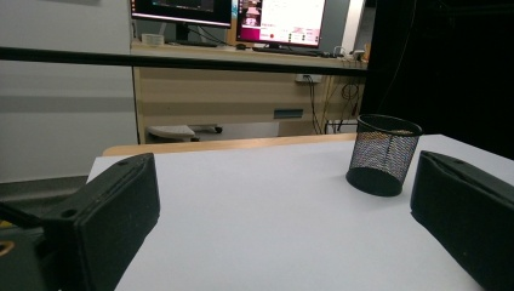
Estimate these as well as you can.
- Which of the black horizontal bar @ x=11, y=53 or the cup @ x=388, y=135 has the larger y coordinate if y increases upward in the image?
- the black horizontal bar
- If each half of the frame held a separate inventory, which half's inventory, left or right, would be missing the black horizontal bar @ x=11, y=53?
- right
